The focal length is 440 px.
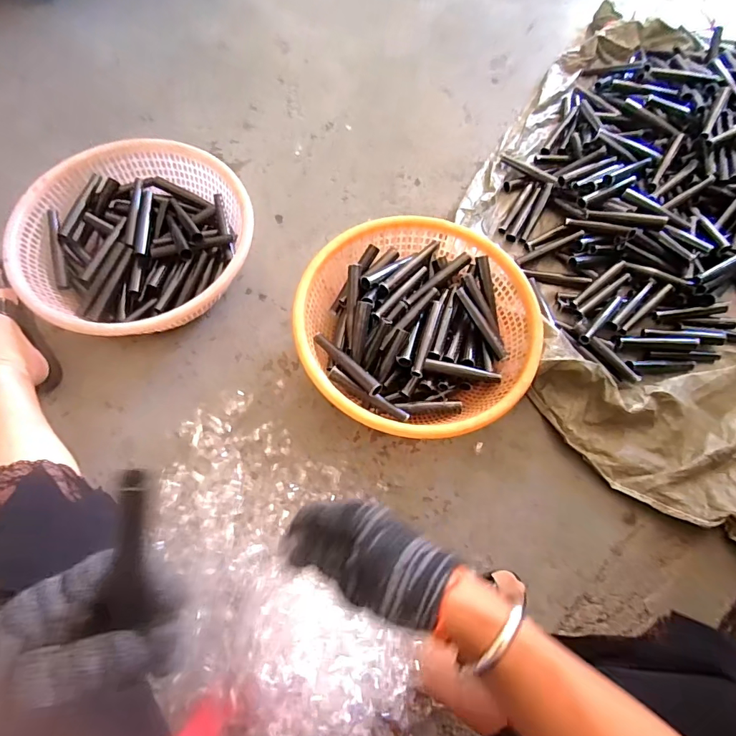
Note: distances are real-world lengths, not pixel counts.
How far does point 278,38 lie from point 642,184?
0.973 meters

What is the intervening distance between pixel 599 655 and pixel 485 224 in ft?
2.599

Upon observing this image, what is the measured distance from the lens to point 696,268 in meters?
0.853

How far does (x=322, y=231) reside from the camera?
0.929 m

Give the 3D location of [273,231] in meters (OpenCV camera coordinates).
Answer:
(-0.199, -0.286, 0.920)

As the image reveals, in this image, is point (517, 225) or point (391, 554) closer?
point (391, 554)

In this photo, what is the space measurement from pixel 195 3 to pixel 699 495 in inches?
65.35

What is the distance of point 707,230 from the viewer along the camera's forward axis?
879 mm

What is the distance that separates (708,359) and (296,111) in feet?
3.381

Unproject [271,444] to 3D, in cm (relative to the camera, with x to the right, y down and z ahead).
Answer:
(-16.3, 12.9, 74.3)

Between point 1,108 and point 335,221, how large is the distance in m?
0.820

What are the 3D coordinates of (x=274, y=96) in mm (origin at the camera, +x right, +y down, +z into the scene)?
(-226, -656, 1060)

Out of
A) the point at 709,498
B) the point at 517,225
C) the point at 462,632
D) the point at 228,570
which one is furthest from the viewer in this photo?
the point at 517,225

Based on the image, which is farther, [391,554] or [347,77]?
[347,77]

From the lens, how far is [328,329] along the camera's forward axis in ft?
2.674

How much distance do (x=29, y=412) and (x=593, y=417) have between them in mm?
909

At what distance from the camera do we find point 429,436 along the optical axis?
0.649 m

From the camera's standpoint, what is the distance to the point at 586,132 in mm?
995

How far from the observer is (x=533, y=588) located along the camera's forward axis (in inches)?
27.31

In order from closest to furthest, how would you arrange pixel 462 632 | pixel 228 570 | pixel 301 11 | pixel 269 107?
pixel 462 632, pixel 228 570, pixel 269 107, pixel 301 11

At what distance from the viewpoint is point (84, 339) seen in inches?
31.04

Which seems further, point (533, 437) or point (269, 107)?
point (269, 107)

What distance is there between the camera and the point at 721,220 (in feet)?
2.984
